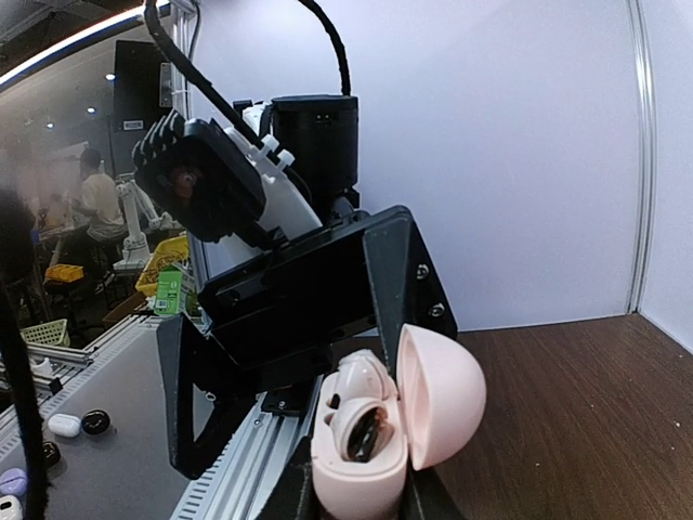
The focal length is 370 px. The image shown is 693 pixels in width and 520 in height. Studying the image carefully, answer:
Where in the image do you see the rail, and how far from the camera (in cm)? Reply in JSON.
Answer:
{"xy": [249, 455], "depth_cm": 41.2}

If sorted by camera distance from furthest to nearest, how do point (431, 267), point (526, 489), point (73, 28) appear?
point (73, 28)
point (526, 489)
point (431, 267)

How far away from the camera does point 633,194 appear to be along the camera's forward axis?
2.151 ft

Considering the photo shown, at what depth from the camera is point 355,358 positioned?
0.092 m

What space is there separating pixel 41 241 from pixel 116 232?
3.984 feet

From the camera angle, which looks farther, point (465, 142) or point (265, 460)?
point (465, 142)

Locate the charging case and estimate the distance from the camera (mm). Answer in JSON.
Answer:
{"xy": [357, 460], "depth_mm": 67}

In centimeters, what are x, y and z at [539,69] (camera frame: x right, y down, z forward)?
(37.9, -37.8, 60.7)

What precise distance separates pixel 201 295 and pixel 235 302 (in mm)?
19

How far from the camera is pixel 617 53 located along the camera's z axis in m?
0.573

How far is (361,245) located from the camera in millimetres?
153

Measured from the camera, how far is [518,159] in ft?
2.175

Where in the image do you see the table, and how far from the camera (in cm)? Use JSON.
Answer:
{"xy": [574, 412], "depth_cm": 42.5}

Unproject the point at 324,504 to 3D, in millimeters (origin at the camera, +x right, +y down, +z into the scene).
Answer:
(-6, 51, 64)

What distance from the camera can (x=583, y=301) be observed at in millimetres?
730

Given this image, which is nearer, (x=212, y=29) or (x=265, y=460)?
(x=265, y=460)

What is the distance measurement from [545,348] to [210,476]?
23.02 inches

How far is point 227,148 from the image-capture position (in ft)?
0.419

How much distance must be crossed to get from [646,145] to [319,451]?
0.903 metres

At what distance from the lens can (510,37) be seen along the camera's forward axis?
59.5 centimetres
